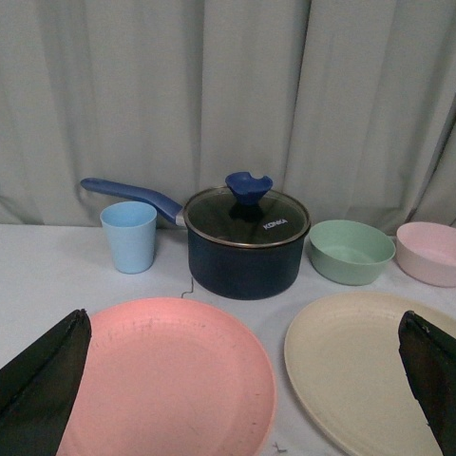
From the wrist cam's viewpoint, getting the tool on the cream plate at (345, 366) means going down.
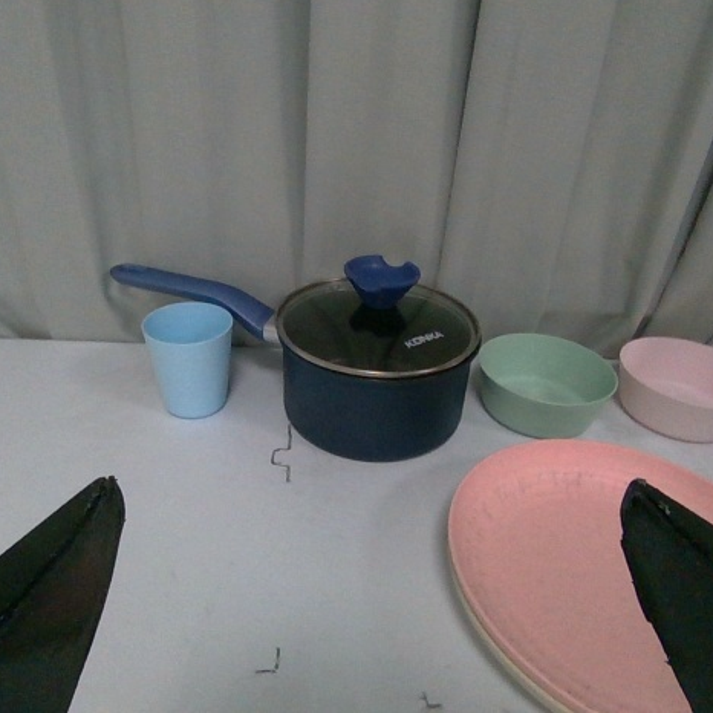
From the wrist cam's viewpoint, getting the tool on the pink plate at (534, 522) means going down.
